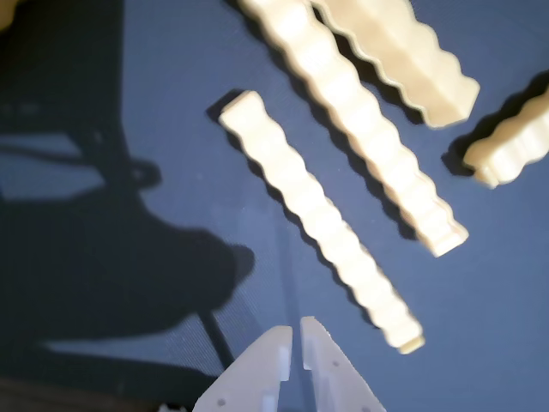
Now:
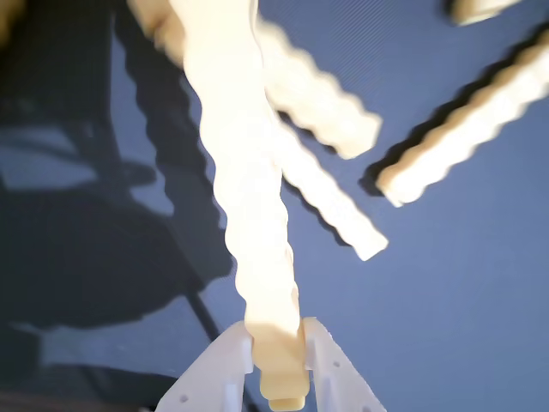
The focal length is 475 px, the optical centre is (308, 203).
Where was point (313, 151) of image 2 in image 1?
[394, 120]
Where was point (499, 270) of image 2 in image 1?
out of view
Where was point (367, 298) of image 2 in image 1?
[430, 287]
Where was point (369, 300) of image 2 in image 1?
[431, 290]
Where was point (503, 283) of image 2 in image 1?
out of view
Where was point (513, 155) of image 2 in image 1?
out of view
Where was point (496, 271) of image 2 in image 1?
out of view
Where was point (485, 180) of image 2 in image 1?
out of view
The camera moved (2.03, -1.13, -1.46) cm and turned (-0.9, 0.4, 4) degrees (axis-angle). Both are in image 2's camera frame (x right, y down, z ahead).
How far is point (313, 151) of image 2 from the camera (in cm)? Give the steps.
In image 1: (394, 120)
Lens distortion: small
With the camera's turn undone = (394, 120) rotated by (0.9, -0.4, -4) degrees = (385, 107)
Shift in x = 385 - 313 = 72 px
Pixels from centre = 385 - 308 = 77 px
Depth = (focal length · move right - pixels from centre · move ahead) / shift = (475 · 2.03 - 77 · (-1.46)) / 72 = (964.25 - (-112.42)) / 72 = 1076.67 / 72 = 15.0 cm
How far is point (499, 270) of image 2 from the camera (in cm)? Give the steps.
In image 1: out of view, so can't triangulate
Estimated depth ≈ 17.0 cm
